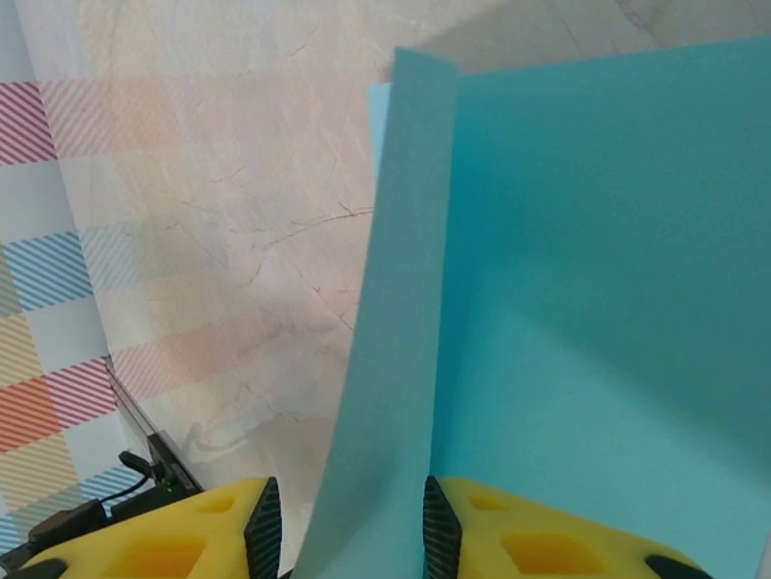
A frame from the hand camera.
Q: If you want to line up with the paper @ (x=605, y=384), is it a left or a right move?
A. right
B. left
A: A
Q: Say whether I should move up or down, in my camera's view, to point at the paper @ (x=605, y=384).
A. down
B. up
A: B
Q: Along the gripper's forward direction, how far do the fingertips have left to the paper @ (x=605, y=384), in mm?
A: 22 mm.
